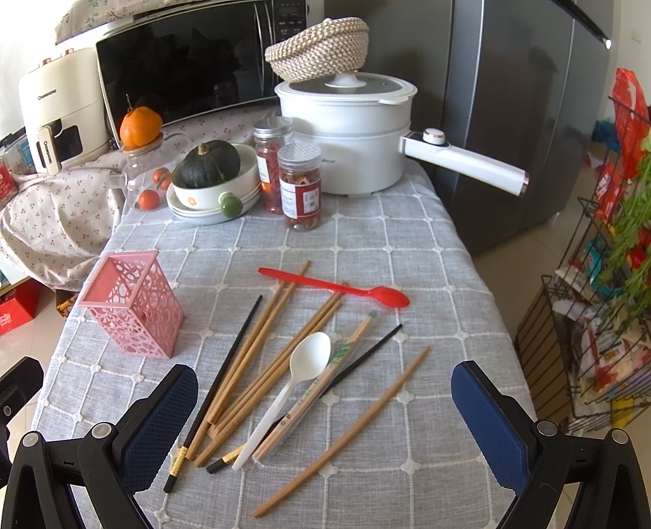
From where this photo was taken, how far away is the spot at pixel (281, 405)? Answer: 0.251 metres
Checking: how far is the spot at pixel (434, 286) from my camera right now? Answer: 0.362 metres
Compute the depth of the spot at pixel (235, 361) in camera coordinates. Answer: 0.289 metres
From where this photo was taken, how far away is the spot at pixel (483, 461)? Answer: 0.205 metres
